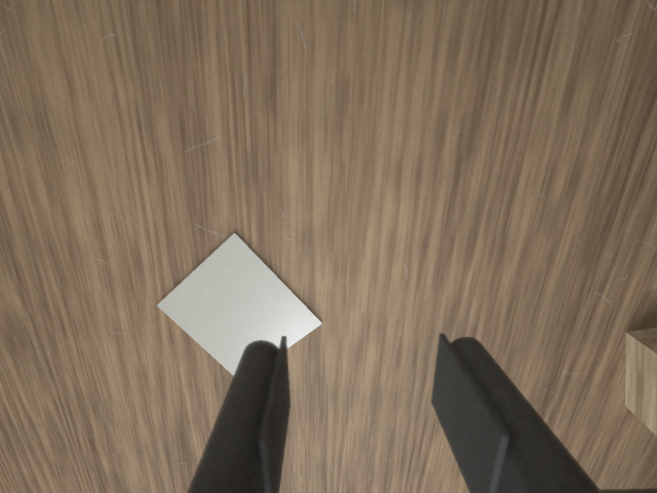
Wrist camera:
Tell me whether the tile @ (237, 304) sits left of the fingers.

Yes.

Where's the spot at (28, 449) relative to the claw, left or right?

Left.

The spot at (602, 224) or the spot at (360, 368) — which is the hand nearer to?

The spot at (360, 368).

